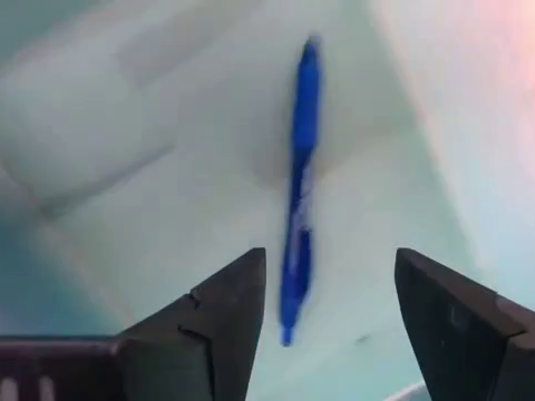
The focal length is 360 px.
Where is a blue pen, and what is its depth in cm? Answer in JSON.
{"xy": [301, 191], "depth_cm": 16.5}
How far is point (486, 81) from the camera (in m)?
0.163
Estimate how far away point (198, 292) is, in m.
0.075
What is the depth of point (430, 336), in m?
0.084
